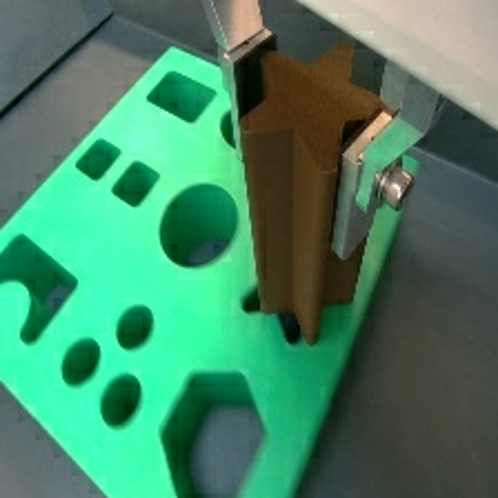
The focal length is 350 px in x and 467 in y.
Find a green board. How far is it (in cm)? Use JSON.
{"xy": [130, 321], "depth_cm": 20.9}
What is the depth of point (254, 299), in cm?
21.2
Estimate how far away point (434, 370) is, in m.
0.233
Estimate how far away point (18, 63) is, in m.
0.376
